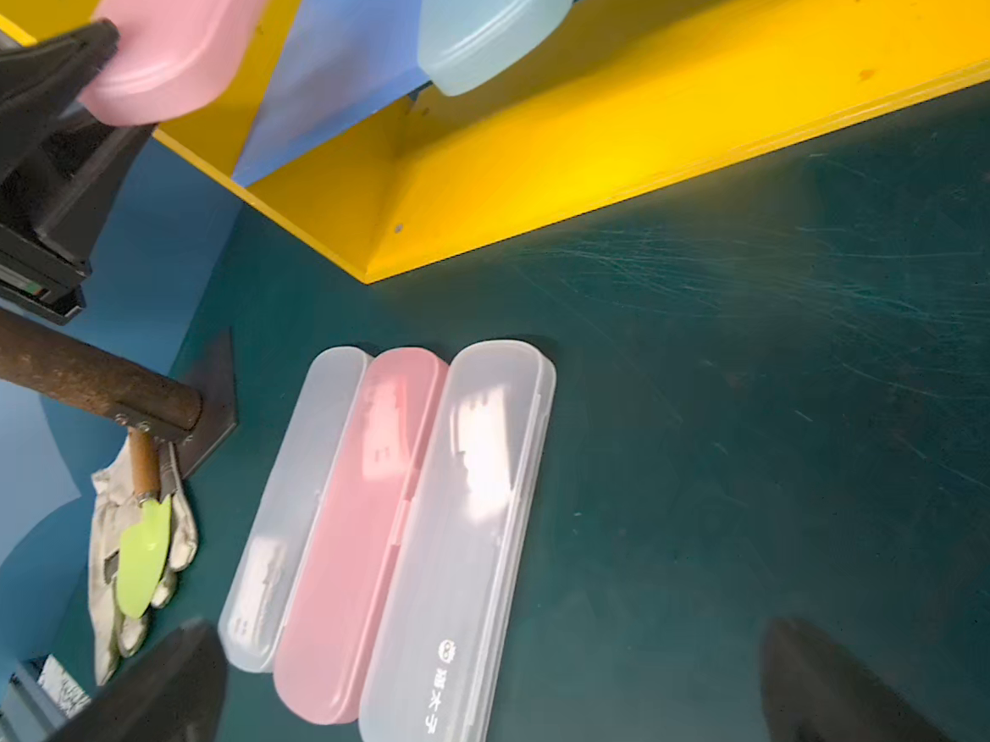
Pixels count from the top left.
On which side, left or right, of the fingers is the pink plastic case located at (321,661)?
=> left
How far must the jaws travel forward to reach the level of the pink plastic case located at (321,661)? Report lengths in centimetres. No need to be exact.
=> 16
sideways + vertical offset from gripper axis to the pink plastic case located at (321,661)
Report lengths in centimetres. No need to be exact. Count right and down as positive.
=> [-10, 23]
